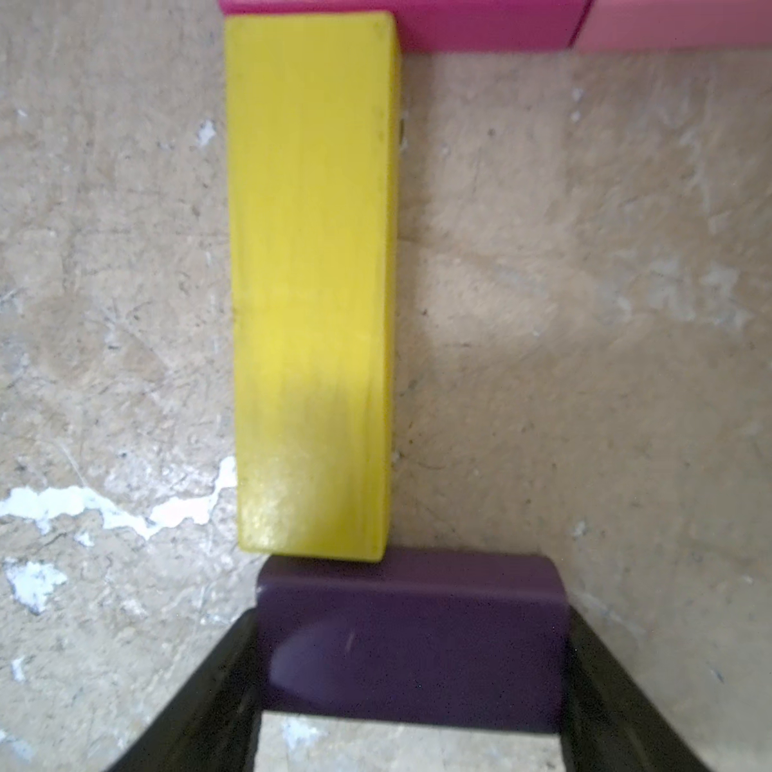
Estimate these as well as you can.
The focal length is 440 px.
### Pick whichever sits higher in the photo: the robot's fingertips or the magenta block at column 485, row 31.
The magenta block at column 485, row 31

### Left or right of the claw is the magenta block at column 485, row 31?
Right

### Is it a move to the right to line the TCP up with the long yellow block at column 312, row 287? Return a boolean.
False

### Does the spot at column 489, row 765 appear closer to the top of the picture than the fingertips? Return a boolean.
False

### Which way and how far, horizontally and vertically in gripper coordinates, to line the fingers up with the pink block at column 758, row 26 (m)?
Right 0.059 m, then up 0.105 m

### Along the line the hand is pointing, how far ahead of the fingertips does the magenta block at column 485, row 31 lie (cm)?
3.0 cm

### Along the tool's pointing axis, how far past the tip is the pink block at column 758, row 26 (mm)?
28 mm

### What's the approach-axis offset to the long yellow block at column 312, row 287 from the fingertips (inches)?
0.5 in

